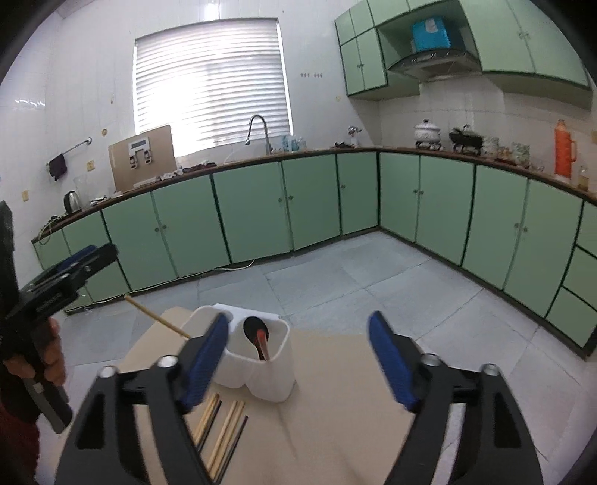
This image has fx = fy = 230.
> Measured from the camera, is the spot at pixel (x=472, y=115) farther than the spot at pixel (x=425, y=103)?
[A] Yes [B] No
B
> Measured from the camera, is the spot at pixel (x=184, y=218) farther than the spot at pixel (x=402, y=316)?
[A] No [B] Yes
B
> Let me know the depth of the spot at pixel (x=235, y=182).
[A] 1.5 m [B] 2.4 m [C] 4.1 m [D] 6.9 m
A
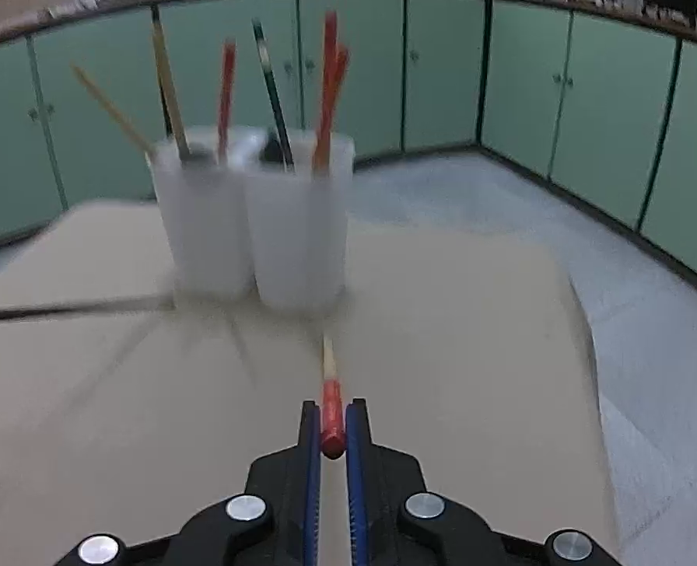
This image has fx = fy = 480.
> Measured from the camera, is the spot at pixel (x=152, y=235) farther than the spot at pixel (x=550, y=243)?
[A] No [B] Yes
A
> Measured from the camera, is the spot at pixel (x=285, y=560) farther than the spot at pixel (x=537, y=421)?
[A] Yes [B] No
B
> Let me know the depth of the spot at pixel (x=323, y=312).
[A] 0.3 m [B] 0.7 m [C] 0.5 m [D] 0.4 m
D
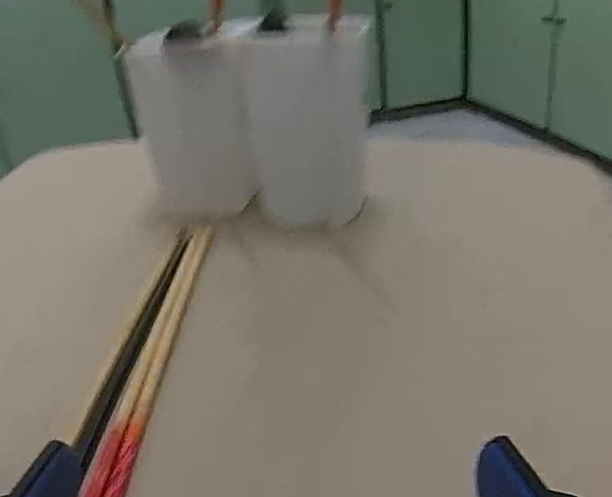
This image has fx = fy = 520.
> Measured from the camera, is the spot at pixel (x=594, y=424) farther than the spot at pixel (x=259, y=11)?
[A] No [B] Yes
A
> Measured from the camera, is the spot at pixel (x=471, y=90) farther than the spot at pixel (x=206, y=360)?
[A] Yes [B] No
A
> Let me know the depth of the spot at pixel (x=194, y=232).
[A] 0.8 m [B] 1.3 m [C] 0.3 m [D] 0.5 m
C
